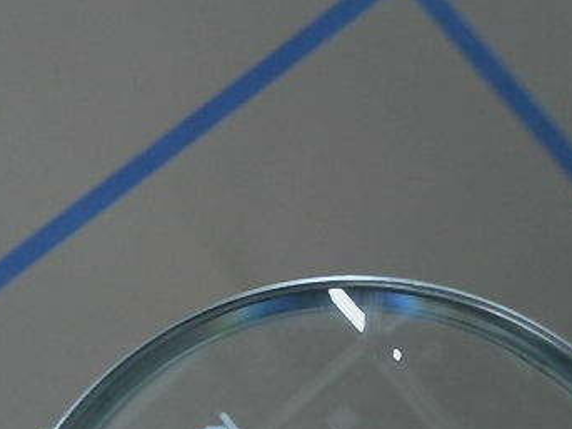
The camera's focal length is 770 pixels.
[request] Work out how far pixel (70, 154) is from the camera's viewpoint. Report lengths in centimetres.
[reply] From where the picture was taken, pixel (70, 154) is about 31.9 centimetres away.
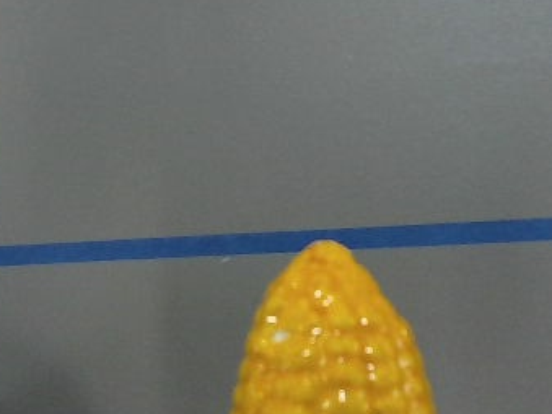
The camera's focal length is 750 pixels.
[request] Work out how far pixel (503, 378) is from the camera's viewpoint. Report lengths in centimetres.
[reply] From where the picture was taken, pixel (503, 378) is about 33.8 centimetres away.
